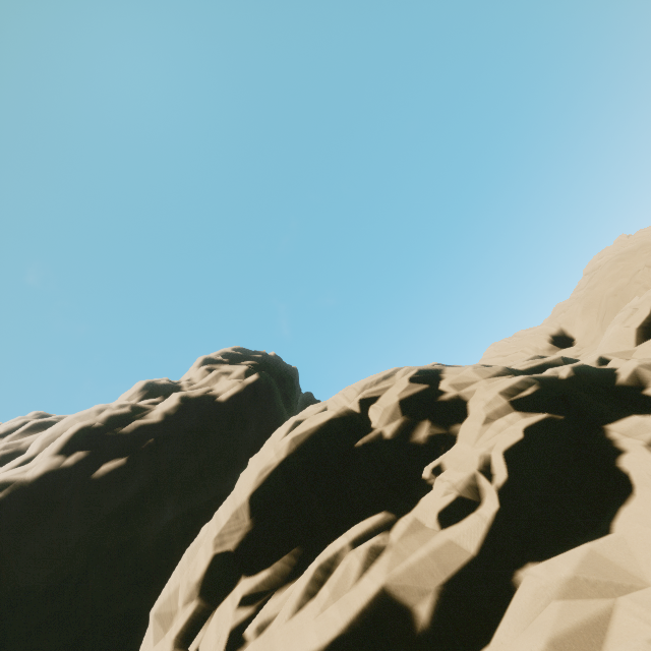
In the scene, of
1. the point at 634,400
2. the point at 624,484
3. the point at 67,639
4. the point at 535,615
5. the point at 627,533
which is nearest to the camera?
the point at 535,615

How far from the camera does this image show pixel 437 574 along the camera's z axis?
26.8 ft

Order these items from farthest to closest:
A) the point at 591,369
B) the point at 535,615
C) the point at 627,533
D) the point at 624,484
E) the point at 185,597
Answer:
the point at 591,369, the point at 185,597, the point at 624,484, the point at 627,533, the point at 535,615

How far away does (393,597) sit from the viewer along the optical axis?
790 centimetres

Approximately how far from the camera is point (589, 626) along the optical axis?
6.55m

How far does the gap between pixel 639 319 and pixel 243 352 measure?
42.7 m

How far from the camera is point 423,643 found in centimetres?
712

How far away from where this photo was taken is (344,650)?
7031 millimetres

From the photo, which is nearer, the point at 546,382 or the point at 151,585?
the point at 546,382

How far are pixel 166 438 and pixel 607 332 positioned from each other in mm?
30386

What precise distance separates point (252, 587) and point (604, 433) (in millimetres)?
11816

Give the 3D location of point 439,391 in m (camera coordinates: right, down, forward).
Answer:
(5.08, 2.91, 14.45)

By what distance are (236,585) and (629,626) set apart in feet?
31.1

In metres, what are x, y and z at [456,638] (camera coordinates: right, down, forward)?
(2.91, 6.97, 7.25)

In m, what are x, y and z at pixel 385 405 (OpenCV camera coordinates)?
(2.55, 3.42, 13.95)

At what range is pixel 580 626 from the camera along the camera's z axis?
6.57m

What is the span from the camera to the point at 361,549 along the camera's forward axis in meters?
9.11

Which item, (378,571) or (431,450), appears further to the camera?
(431,450)

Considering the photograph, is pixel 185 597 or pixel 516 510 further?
pixel 185 597

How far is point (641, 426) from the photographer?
10.2m

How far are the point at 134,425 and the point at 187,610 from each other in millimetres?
20721

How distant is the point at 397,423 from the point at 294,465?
441cm

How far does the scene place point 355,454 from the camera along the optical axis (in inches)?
489
